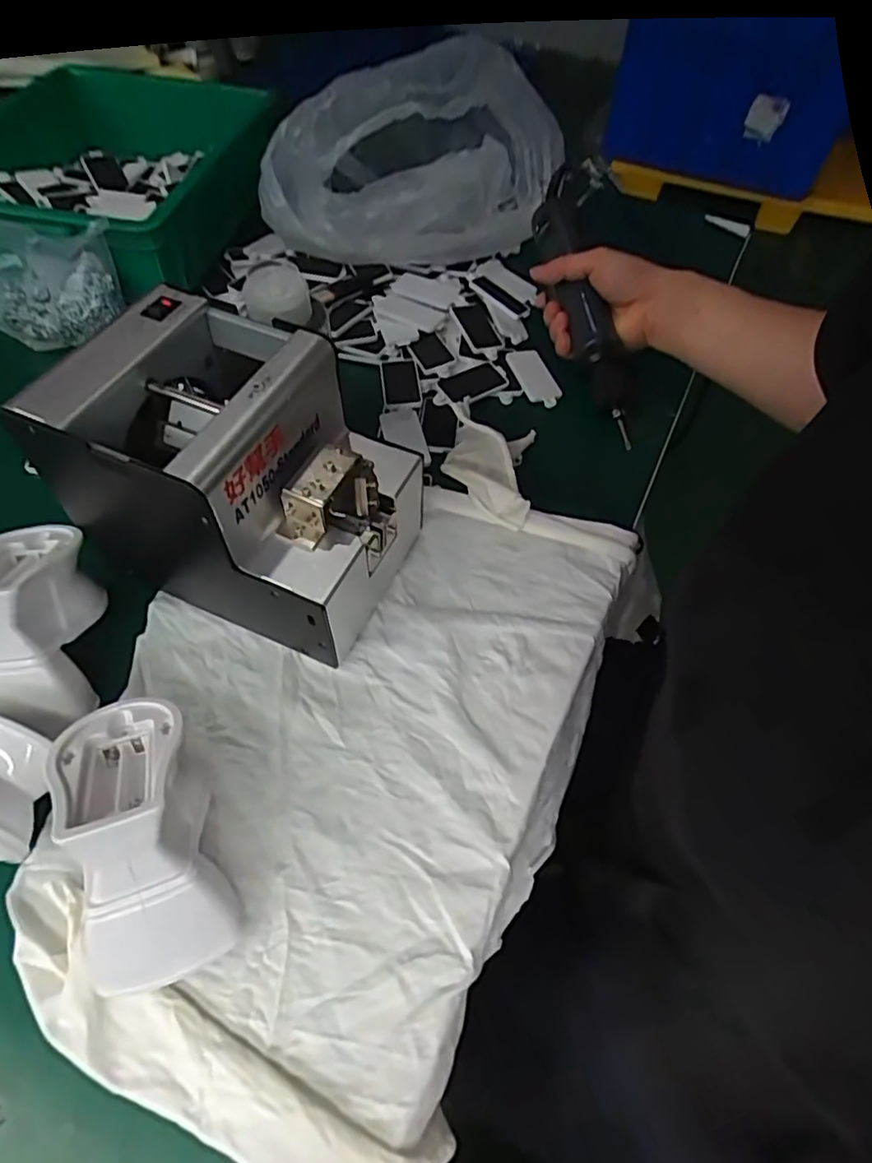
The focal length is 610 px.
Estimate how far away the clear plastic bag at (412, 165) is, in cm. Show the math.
Edge pixels: (260, 163), (564, 161)
Physical size ≈ 29.2 cm
Size in pixels = sqrt((564 - 260)^2 + (163 - 161)^2) = 304 px
Distance = focal length * physical size / size in pixels = 610 * 29.2 / 304 = 58.6 cm
